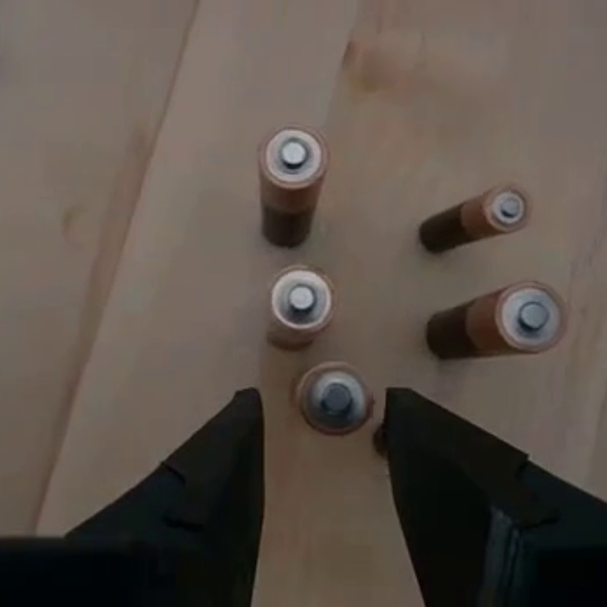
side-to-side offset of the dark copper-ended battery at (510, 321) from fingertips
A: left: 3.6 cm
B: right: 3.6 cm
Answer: B
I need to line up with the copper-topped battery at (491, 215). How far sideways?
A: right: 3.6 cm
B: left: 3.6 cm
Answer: A
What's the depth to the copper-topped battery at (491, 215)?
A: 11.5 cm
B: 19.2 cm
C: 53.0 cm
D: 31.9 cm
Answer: A
